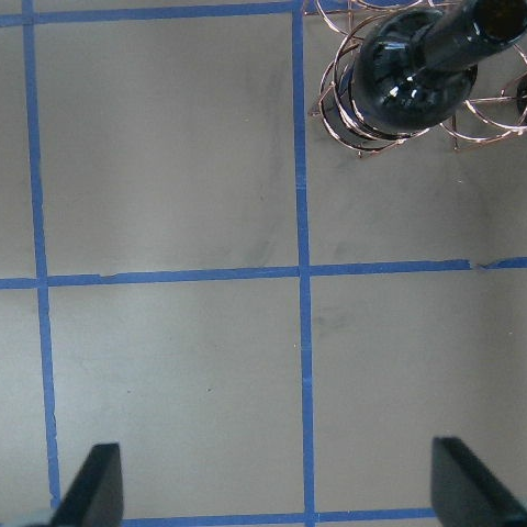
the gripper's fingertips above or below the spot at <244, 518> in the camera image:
Above
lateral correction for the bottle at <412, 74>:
Right
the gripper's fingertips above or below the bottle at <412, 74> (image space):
Below
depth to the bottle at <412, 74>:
281 mm
